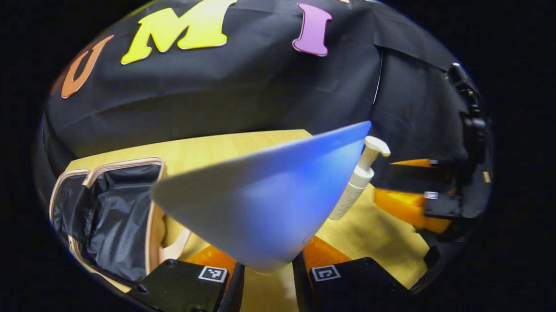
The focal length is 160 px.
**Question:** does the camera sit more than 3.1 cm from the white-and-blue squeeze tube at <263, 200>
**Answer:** Yep

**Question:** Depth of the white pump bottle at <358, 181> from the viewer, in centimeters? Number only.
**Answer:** 20.4

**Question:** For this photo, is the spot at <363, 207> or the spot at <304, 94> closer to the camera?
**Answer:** spot at <363, 207>

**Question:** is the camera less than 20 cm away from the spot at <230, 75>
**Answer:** Nope

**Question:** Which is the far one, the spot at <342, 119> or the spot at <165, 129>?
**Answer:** spot at <342, 119>

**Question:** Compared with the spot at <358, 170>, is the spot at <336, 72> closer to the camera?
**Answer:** Nope

